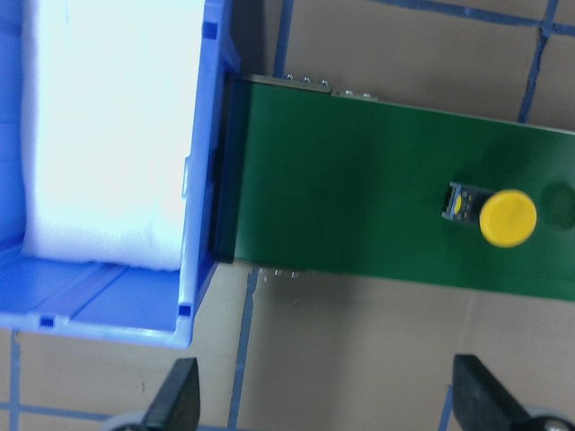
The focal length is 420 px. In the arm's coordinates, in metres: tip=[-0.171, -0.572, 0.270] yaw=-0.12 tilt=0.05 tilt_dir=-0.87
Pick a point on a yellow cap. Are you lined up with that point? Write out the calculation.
Yellow cap: at (508, 217)
Spot straight below the gripper: (297, 250)
Offset right in the image ≈ 0.153 m
Offset up in the image ≈ 0.033 m
Image right, in the arm's axes = (cos(yaw), sin(yaw)) = (cos(-0.12), sin(-0.12)) = (0.993, -0.120)
Image up, in the arm's axes = (-sin(yaw), cos(yaw)) = (0.120, 0.993)
Move = offset right * image right + offset up * image up = 0.153 * (0.993, -0.120) + 0.033 * (0.120, 0.993) = (0.156, 0.014) m
Goal = tip + move = (-0.171, -0.572) + (0.156, 0.014) = (-0.015, -0.558) m
Length of the move = sqrt(0.156^2 + 0.014^2) = 0.157 m
Lined up (within 0.02 m)? 0.157 >= 0.02, so no
